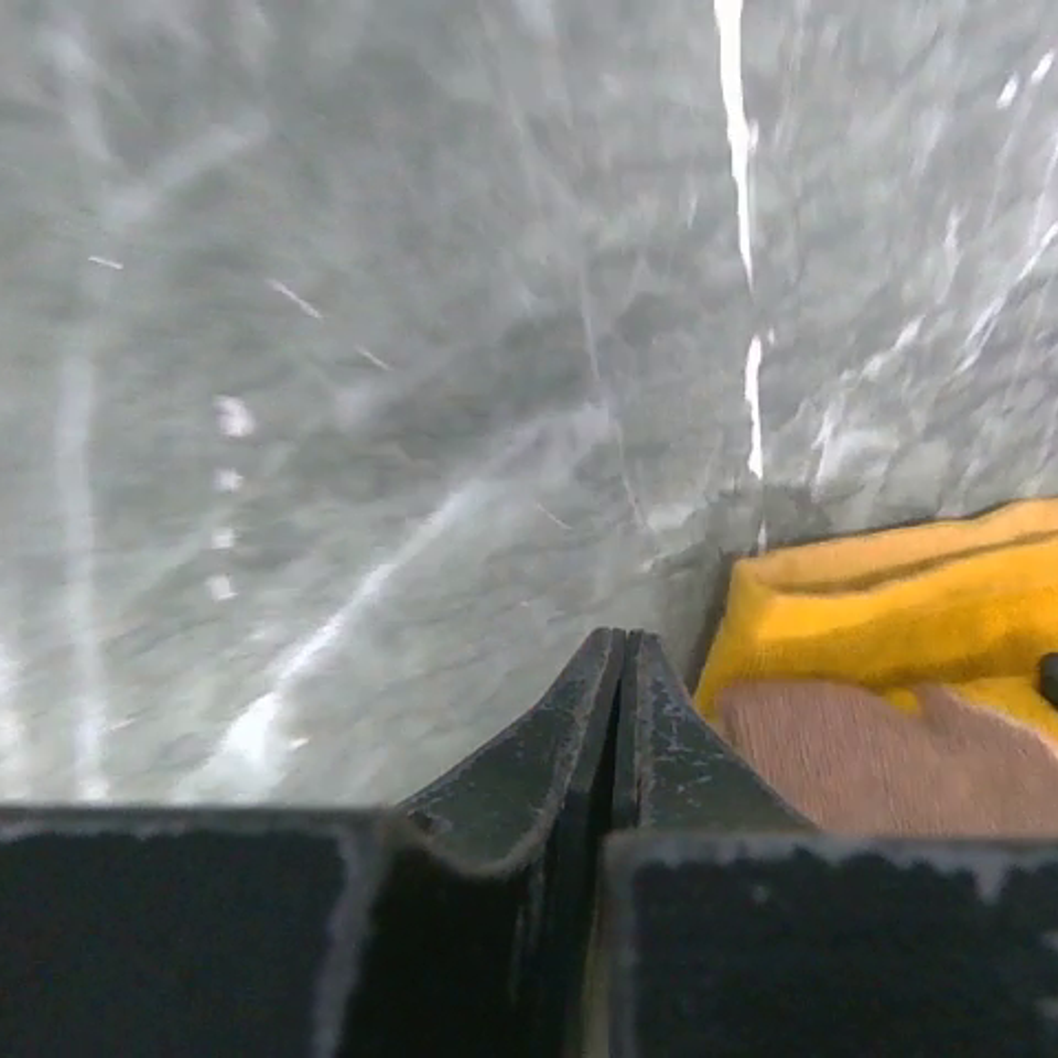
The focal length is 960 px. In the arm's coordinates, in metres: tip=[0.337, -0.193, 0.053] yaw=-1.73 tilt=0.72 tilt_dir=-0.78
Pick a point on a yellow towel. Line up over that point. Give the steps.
Yellow towel: at (887, 611)
Where the gripper would land: (527, 551)
Gap right in the picture ≈ 0.079 m
Gap up in the picture ≈ -0.021 m
Picture right, in the arm's axes = (cos(yaw), sin(yaw)) = (cos(-1.73), sin(-1.73)) = (-0.159, -0.987)
Picture up, in the arm's axes = (-sin(yaw), cos(yaw)) = (0.987, -0.159)
Move = gap right × picture right + gap up × picture up = 0.079 × (-0.159, -0.987) + (-0.021) × (0.987, -0.159) = (-0.033, -0.075) m
Target = tip + move = (0.337, -0.193) + (-0.033, -0.075) = (0.304, -0.268) m
Length of the move = √((-0.033)² + (-0.075)²) = 0.082 m
Lined up already (within 0.02 m)? 0.082 ≥ 0.02, so no
